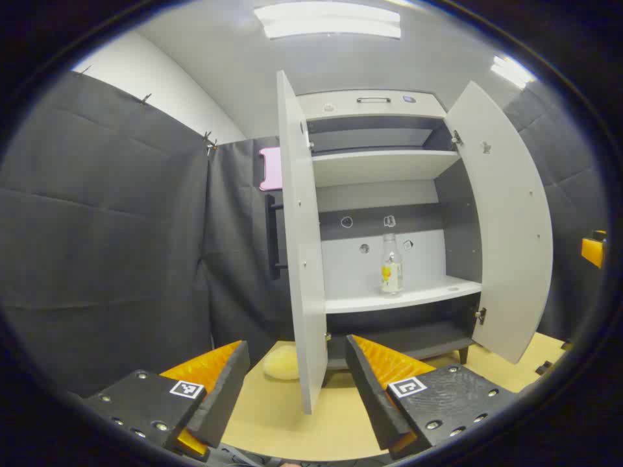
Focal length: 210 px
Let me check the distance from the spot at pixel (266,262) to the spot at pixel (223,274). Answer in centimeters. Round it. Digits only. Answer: 24
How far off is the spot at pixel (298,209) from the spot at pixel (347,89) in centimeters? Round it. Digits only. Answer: 62
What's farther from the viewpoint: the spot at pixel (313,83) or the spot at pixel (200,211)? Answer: spot at pixel (313,83)
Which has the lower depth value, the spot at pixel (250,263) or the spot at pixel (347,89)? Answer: spot at pixel (347,89)
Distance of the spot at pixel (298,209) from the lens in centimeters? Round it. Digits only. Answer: 30
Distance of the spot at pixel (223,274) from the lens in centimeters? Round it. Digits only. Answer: 97
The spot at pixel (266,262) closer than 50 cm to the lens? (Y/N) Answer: N.
